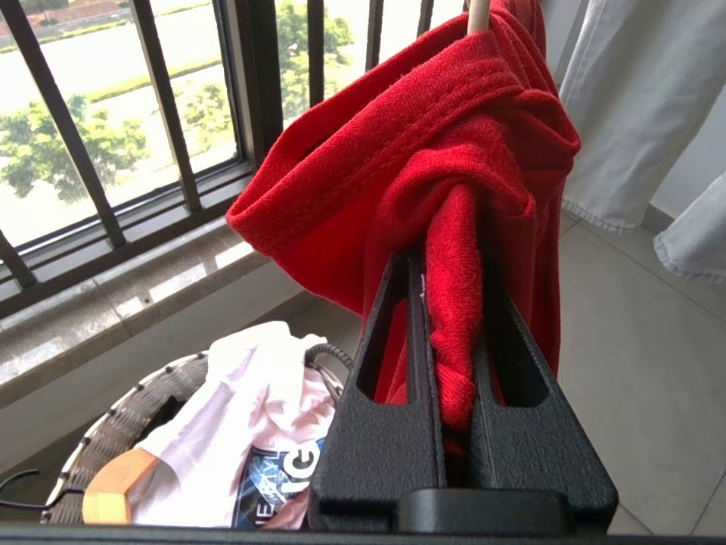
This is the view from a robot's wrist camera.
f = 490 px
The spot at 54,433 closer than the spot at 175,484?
no
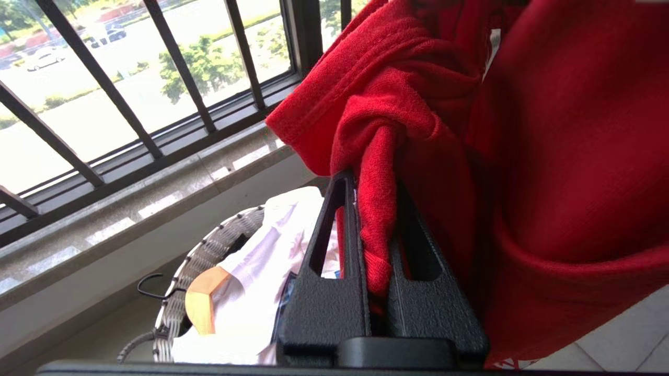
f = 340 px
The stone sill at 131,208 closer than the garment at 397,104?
no
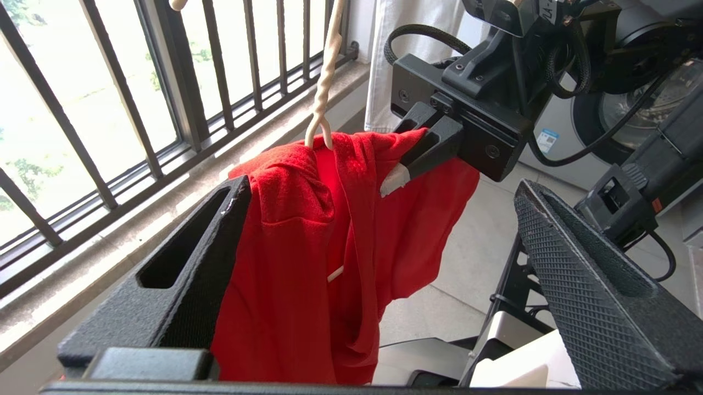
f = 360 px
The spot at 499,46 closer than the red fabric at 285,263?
no
